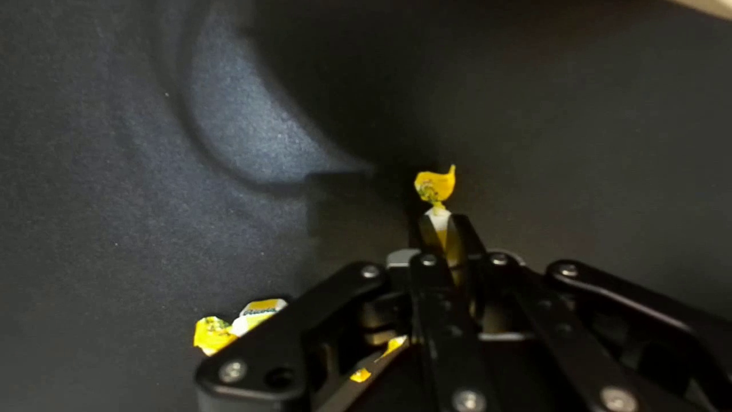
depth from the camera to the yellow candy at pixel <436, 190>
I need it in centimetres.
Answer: about 17.7 centimetres
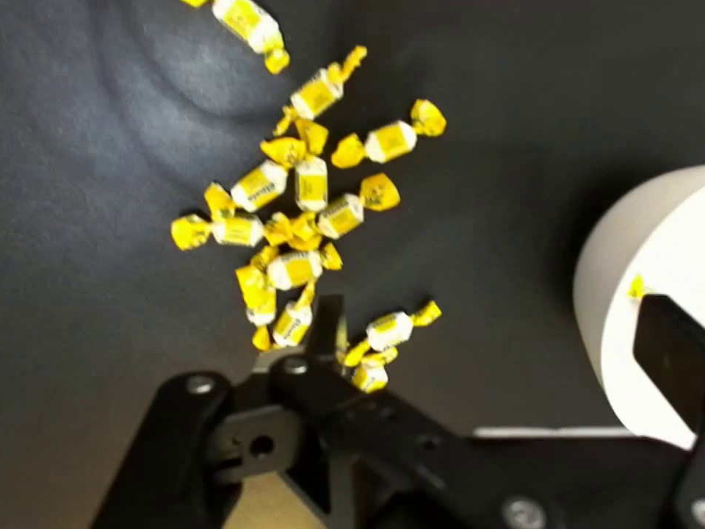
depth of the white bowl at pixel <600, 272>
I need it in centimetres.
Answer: about 26.0 centimetres
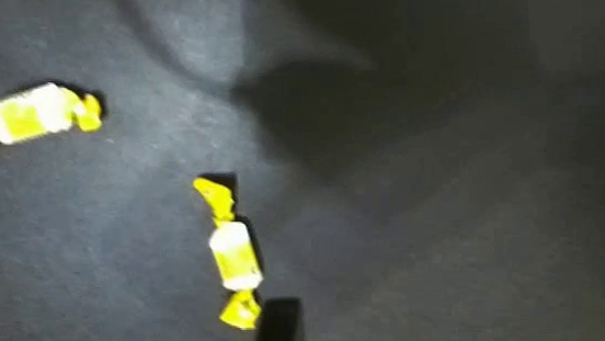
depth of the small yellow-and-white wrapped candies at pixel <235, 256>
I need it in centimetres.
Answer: about 30.2 centimetres
